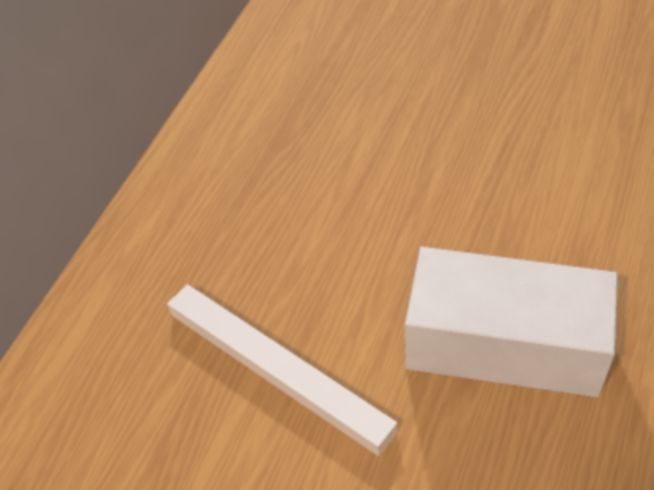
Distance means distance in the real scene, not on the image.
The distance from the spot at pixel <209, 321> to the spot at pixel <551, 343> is 0.197 metres.
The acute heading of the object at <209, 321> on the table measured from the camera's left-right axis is 39 deg.
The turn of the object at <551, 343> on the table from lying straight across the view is 12 deg.
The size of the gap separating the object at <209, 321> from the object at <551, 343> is 0.035 metres.
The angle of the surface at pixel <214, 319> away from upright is 90 deg.
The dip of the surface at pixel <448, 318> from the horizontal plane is 0 deg.
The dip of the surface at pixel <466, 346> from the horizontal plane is 90 deg.
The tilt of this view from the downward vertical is 37 deg.
